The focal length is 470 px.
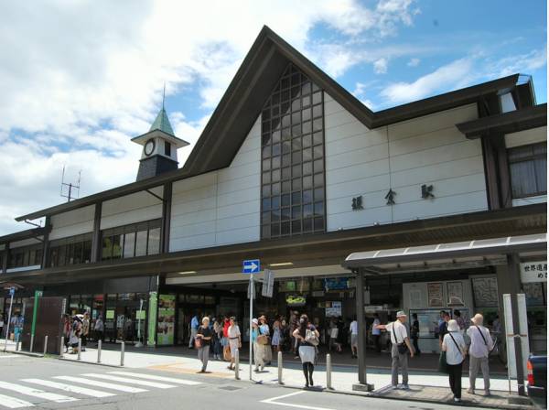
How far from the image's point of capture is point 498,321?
17016 mm

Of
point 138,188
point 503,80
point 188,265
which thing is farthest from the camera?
point 138,188

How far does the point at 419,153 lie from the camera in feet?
56.5

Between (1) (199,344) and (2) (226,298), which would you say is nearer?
(1) (199,344)

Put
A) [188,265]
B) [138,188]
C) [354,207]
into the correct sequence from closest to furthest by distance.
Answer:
[354,207] < [188,265] < [138,188]

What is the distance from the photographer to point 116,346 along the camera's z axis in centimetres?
2416

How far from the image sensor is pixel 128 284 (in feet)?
81.8

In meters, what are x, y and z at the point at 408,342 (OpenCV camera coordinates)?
(3.03, 3.11, 10.66)

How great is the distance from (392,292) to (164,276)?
1109 cm

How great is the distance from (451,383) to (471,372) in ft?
2.87

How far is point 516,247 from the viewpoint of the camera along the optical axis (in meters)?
9.56

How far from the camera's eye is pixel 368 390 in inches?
424

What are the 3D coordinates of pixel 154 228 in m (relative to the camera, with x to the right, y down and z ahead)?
(-6.69, 1.30, 26.22)

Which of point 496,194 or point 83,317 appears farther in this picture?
point 83,317

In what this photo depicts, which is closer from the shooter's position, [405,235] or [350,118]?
[405,235]

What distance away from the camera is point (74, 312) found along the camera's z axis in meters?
29.2

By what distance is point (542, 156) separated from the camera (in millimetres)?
15117

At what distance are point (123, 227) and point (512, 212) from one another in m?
21.7

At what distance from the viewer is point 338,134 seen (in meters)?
19.7

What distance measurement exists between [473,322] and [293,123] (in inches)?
525

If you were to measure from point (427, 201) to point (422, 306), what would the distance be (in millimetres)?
4865

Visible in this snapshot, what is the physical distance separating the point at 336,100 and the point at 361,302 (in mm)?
10649

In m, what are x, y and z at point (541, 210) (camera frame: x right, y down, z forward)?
(7.06, 0.16, 12.48)
